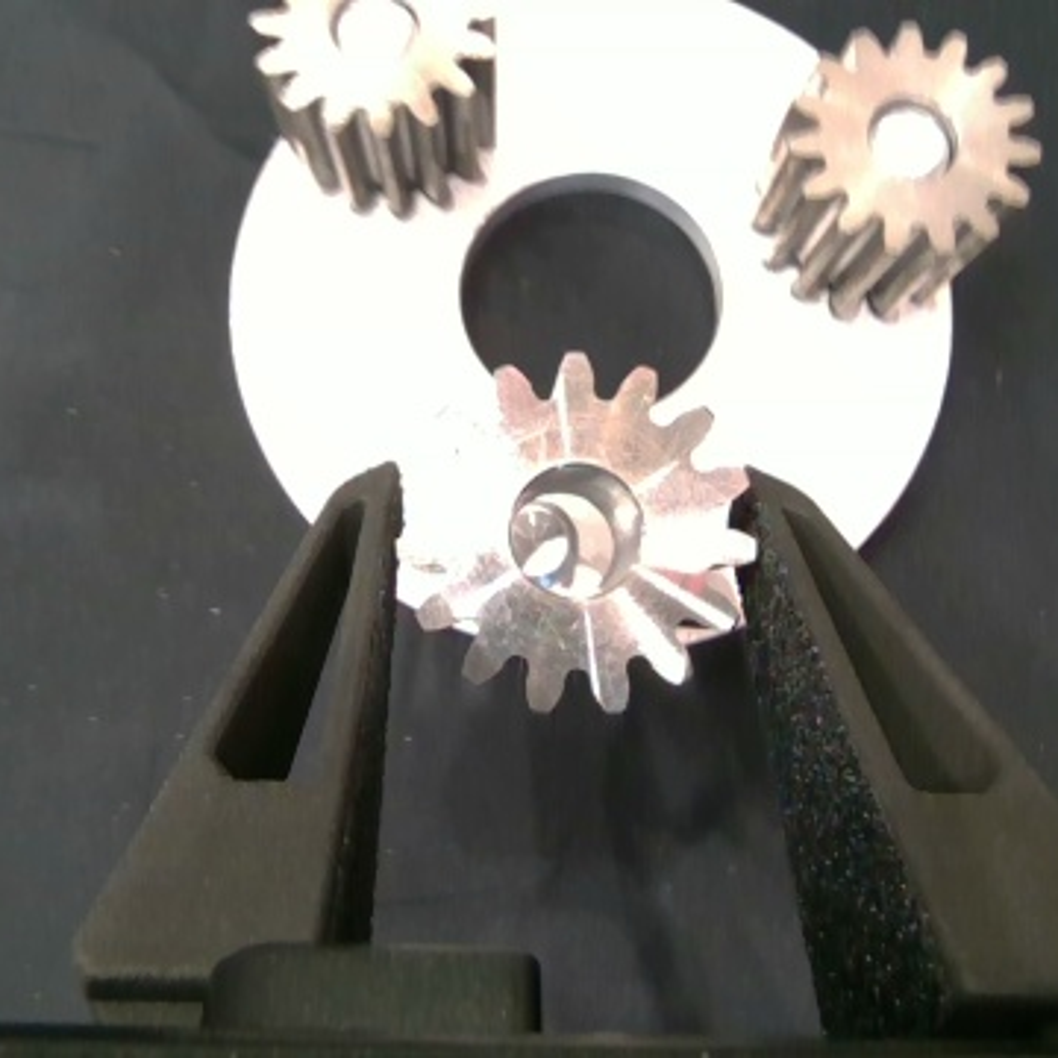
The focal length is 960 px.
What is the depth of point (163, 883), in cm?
6.8
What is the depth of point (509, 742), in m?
0.179
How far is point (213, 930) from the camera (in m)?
0.066
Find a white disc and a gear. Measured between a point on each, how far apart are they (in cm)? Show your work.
White disc: pixel (645, 86), depth ≈ 19.5 cm
Gear: pixel (891, 189), depth ≈ 16.4 cm
Difference in the image plane ≈ 4.9 cm
Depth difference = 19.5 - 16.4 = 3.1 cm
Distance = √(difference in the image plane² + depth difference²) = √(4.9² + 3.1²) = 5.8 cm
